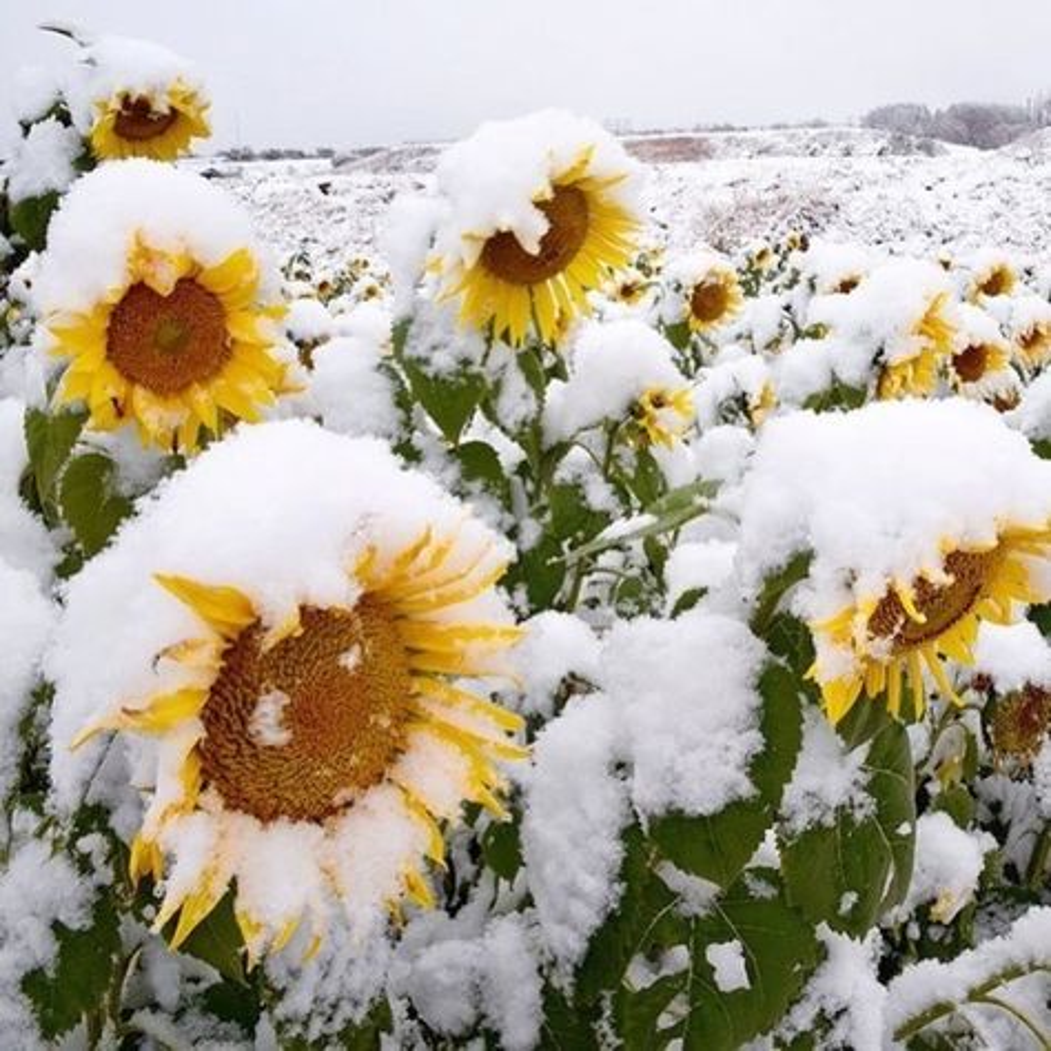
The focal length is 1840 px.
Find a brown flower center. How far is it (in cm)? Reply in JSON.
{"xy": [307, 715], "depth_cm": 100.3}
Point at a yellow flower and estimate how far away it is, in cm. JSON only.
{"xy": [320, 737], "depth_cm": 101.5}
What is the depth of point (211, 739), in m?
0.976
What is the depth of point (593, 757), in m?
1.185
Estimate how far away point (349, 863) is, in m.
1.024
